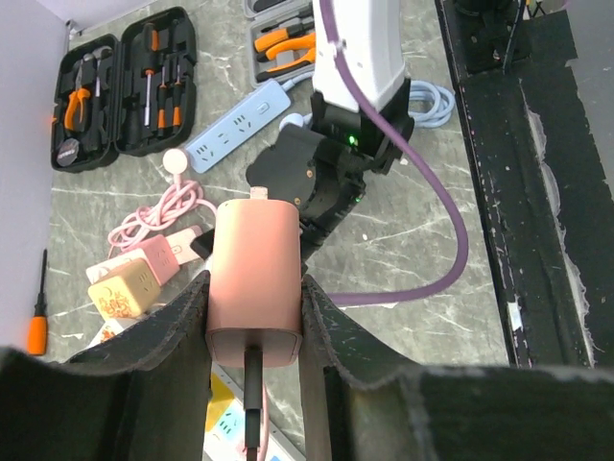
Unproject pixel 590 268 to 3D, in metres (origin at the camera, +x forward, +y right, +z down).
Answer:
(0.439, 0.287, 0.039)

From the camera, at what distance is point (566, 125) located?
0.477 m

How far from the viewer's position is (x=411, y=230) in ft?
1.677

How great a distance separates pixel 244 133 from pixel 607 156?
1.430 feet

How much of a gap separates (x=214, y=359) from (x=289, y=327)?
3.1cm

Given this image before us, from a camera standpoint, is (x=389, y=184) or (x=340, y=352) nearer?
(x=340, y=352)

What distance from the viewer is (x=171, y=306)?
0.343 feet

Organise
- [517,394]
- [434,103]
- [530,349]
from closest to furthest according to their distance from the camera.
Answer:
[517,394], [530,349], [434,103]

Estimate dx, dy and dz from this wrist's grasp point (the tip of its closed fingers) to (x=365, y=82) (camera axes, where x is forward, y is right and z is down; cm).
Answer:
(16.5, 6.0, -12.9)

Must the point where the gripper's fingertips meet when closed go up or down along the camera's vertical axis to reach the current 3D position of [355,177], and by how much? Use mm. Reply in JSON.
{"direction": "up", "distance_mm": 66}

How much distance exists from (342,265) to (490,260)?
17.0 centimetres

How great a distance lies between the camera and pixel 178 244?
0.577 meters

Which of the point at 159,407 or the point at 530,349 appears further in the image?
the point at 530,349

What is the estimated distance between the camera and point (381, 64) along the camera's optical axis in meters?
0.310

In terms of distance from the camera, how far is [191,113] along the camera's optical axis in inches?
25.69

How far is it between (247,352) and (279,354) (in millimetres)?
10

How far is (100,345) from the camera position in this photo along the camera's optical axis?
0.080 meters

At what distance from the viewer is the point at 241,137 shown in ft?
1.966

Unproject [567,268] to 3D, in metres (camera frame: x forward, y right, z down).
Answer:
(0.445, 0.268, 0.039)

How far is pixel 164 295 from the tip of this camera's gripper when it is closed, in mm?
506

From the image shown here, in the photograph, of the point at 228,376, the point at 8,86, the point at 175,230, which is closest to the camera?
the point at 228,376

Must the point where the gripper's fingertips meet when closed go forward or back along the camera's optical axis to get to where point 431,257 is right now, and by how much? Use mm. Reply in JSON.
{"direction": "forward", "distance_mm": 349}

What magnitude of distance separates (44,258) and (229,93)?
444 mm

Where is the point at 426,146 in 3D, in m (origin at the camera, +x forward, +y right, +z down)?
(0.528, 0.147, -0.104)

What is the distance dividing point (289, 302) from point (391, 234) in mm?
418

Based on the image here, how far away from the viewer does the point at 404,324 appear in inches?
19.30

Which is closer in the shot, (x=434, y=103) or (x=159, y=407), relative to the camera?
(x=159, y=407)
